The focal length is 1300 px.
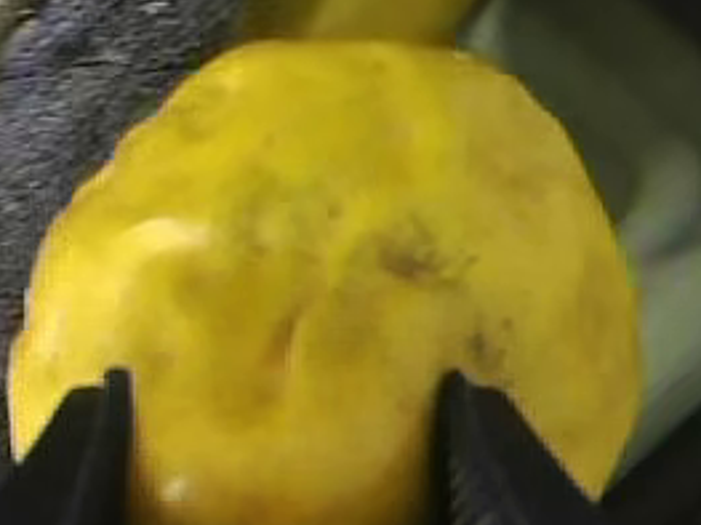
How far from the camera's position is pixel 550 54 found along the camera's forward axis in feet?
0.806

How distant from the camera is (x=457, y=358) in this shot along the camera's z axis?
120 millimetres

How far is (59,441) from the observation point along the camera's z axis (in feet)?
0.337

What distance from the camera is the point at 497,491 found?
3.79 inches

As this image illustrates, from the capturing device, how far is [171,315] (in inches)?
4.51

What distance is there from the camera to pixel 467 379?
120 millimetres

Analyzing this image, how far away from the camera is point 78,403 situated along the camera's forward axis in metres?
0.110
